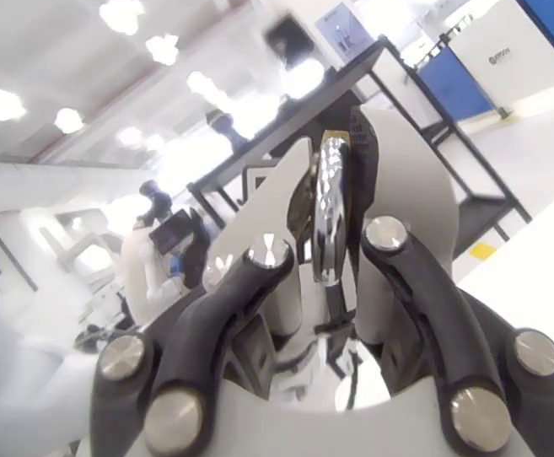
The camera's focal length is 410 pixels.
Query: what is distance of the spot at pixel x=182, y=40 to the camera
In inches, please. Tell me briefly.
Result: The spot at pixel x=182, y=40 sits 179.9 in from the camera.
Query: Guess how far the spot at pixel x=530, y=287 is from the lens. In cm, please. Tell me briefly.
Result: The camera sees the spot at pixel x=530, y=287 at a depth of 48.1 cm.
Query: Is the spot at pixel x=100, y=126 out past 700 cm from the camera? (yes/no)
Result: No.
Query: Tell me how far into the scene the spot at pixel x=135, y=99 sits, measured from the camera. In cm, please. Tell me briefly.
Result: The estimated depth of the spot at pixel x=135, y=99 from the camera is 482.4 cm.
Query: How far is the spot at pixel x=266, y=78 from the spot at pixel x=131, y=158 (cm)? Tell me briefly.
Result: Straight-line distance, the spot at pixel x=266, y=78 to the spot at pixel x=131, y=158: 231.6 cm.
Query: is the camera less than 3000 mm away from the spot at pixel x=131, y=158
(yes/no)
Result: No.
